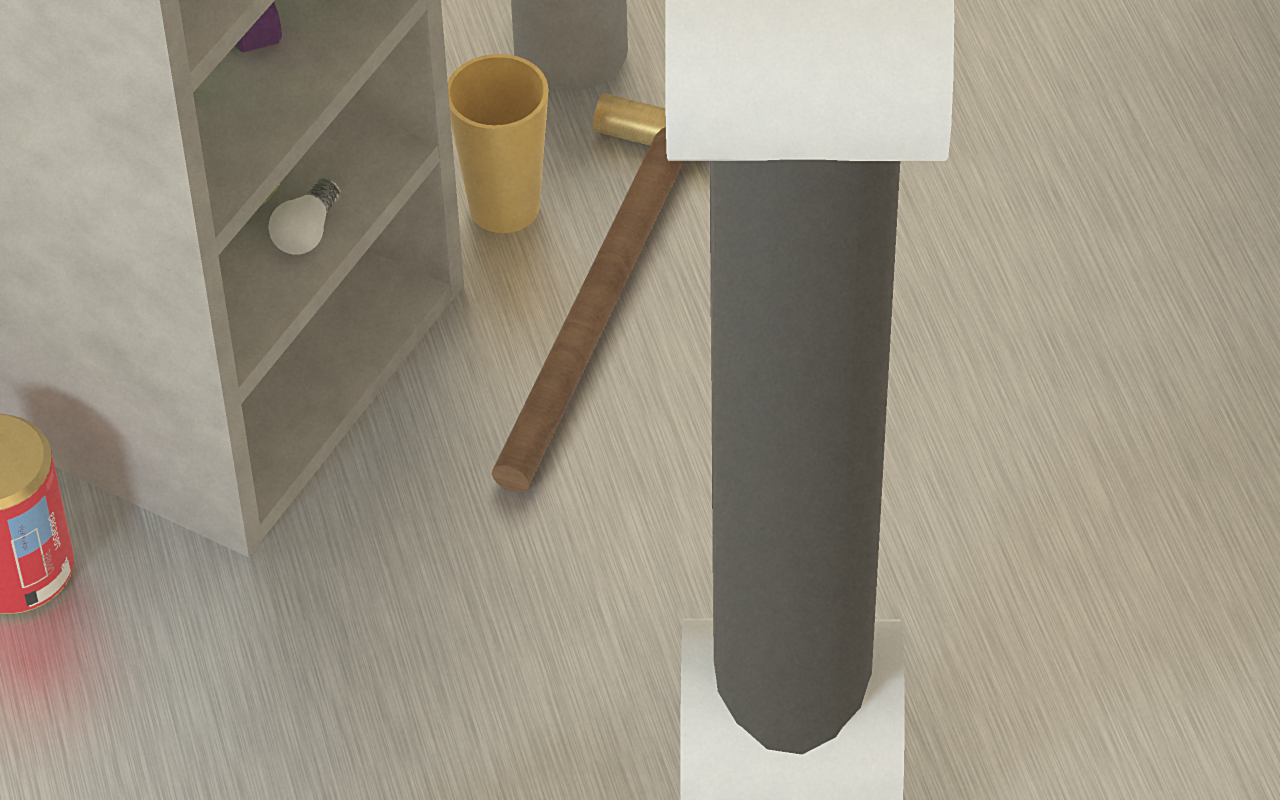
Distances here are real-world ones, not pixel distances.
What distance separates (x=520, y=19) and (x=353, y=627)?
1.558 ft

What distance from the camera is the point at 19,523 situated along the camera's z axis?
2.292 m

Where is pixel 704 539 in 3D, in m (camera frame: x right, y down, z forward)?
(0.040, 0.086, 2.385)

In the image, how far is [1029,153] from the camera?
2.583 metres

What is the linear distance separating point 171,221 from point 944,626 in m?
0.535

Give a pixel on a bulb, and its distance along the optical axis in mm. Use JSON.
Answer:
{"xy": [303, 218], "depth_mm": 2319}

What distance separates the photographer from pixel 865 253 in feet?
5.622

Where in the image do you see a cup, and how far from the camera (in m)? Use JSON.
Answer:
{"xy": [500, 138], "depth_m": 2.463}

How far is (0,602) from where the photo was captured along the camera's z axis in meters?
2.344

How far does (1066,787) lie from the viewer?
7.432 ft

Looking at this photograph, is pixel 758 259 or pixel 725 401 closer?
pixel 758 259

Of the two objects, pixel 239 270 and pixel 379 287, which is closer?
pixel 239 270

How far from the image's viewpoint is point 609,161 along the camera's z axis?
2.585 meters

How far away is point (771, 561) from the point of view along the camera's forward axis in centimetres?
190.1

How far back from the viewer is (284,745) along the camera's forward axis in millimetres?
2294

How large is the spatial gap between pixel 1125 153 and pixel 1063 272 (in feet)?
0.377

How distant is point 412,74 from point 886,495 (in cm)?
39.1

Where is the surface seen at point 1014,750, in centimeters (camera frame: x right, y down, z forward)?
(22.0, 20.6, 228.2)

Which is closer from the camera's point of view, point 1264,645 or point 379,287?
point 1264,645
